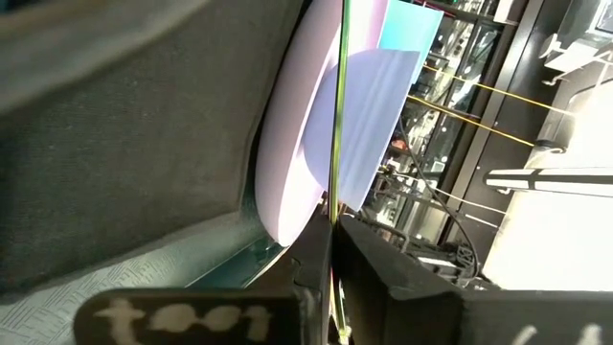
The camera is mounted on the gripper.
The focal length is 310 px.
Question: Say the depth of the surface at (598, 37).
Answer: That's 8.0 ft.

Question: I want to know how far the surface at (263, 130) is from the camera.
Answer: Maybe 0.6 ft.

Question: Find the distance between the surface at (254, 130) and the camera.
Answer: The surface at (254, 130) sits about 0.6 ft away.

